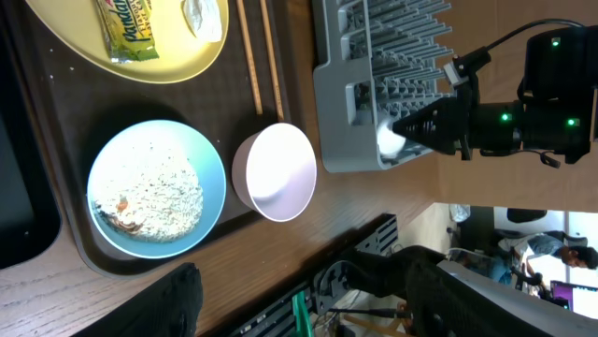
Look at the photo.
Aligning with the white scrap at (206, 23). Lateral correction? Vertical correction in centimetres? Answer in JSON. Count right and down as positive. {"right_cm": -9.9, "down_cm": -6.9}
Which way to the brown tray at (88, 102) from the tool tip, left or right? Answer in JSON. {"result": "left"}
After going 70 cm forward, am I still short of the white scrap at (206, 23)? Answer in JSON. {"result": false}
